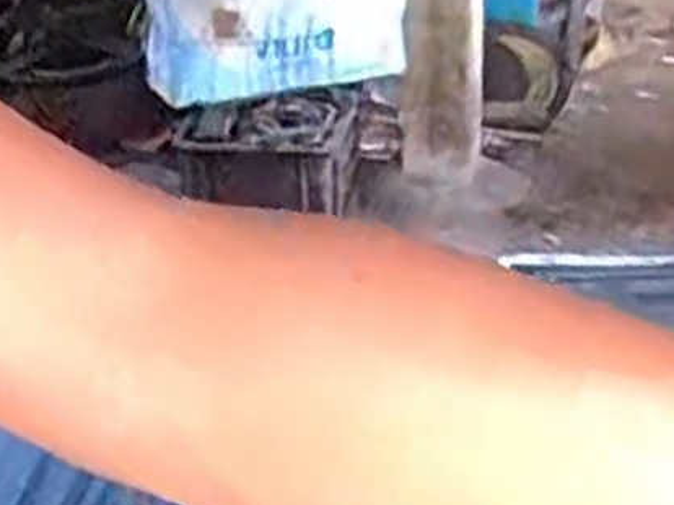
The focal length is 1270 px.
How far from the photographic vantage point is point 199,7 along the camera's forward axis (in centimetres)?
173.1

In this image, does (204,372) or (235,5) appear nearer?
(204,372)

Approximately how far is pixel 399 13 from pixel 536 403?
5.016 feet

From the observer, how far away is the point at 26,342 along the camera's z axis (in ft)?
1.002

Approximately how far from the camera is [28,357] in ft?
1.004

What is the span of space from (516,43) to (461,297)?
1.749 m

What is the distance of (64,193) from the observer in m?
0.314

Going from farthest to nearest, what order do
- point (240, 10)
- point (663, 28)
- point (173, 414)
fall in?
point (663, 28) → point (240, 10) → point (173, 414)

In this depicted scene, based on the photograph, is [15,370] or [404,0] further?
[404,0]

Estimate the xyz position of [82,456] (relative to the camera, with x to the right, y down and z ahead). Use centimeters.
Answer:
(-6.6, 5.3, 33.0)

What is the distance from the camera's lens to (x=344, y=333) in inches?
12.21

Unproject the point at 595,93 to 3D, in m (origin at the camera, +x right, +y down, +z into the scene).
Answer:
(0.491, -0.303, 2.448)

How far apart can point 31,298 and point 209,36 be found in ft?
4.812

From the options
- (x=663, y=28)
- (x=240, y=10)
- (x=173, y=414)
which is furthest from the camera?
(x=663, y=28)

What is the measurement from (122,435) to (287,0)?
1.496m

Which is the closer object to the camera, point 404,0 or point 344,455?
point 344,455

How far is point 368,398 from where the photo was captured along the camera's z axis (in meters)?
0.306

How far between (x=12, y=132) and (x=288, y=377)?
92 mm

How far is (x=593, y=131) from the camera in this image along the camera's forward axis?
2.279 m

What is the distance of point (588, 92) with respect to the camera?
7.909ft

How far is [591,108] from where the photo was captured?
235.3 centimetres

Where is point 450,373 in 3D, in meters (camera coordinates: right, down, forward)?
(0.027, 0.029, 0.308)

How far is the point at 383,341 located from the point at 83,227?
0.258 feet
